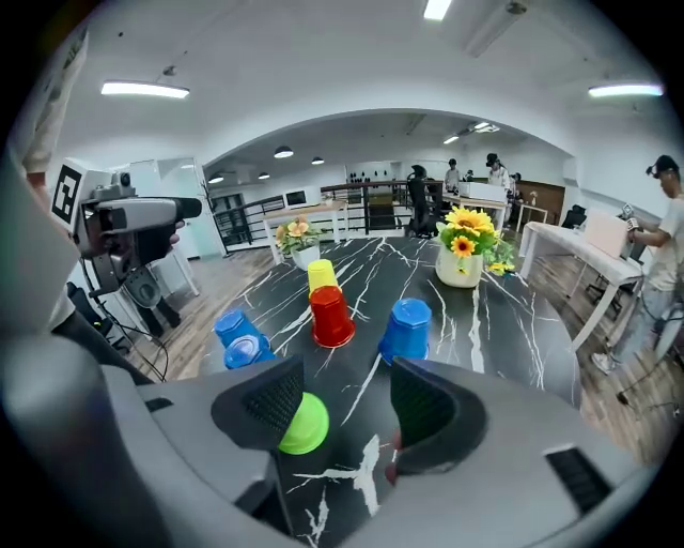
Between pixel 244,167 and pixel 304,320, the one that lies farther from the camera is pixel 244,167.
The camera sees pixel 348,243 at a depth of 65.7 cm.
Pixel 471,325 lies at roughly 23.7 cm from the camera.
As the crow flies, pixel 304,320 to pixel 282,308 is 7.0 cm.
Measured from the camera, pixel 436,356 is 20.5 cm away.
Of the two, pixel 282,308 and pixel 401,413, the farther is pixel 282,308.
